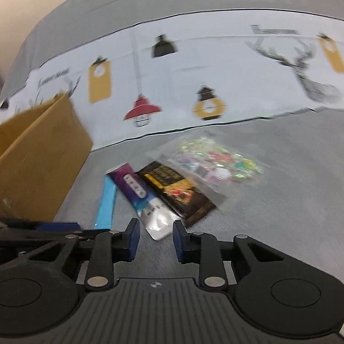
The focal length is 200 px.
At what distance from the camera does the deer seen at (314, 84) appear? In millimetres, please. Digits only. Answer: 316
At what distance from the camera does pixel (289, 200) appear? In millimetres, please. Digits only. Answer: 195
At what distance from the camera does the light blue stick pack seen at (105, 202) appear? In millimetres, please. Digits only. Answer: 259
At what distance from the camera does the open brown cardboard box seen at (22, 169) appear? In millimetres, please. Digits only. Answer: 210
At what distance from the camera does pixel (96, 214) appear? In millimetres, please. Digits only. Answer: 249
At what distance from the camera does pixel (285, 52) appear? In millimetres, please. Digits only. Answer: 347
